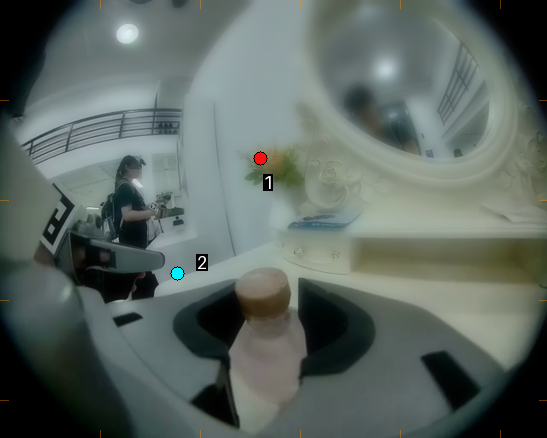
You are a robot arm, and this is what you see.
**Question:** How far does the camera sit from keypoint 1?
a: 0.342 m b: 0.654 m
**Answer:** a

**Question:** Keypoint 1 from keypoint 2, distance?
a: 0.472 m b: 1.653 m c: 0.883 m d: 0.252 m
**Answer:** c

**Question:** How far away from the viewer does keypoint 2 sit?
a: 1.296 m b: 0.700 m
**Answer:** b

